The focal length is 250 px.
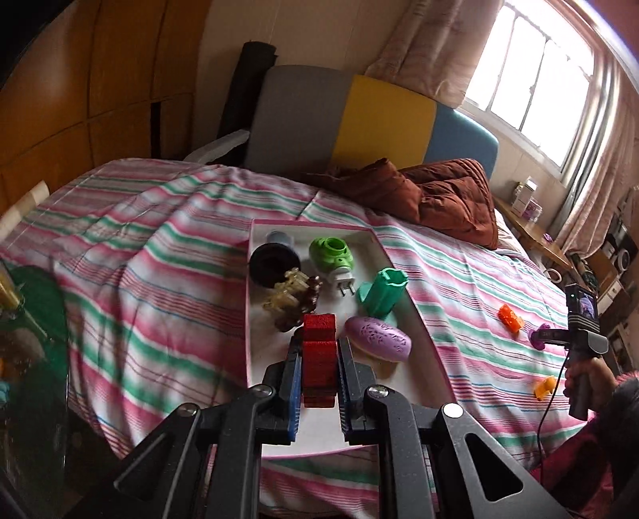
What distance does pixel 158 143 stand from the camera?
87.5 cm

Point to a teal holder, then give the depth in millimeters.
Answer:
(382,294), 262 millimeters

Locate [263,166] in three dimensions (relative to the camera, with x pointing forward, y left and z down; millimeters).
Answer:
(995, 240, -501)

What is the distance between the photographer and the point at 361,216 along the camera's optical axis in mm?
478

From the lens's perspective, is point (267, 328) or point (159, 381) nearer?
point (159, 381)

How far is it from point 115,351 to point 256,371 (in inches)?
6.04

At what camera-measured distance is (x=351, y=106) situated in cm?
82.2

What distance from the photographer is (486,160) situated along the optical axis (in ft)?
2.776

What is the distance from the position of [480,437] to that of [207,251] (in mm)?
346

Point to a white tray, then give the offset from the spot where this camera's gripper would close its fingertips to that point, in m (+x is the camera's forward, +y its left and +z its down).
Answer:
[256,351], offset (0.095, 0.059, 0.036)

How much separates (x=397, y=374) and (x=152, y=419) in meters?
0.245

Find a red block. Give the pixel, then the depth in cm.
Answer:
[318, 351], 10.6 cm

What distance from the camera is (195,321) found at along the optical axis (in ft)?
0.773

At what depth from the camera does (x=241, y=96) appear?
865mm

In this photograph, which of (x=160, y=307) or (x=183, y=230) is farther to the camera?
(x=183, y=230)

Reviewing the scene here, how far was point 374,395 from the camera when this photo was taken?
7.5cm

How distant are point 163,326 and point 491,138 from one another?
135.3cm

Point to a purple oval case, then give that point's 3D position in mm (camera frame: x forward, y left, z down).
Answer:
(378,338), at (232, -60, 59)

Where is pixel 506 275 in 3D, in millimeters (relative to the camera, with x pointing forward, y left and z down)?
(485, -479, -9)

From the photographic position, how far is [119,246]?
0.937 feet

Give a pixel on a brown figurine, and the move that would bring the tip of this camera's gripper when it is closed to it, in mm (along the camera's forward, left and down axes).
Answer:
[294, 298], offset (89, 20, -18)

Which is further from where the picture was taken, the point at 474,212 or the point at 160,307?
the point at 474,212
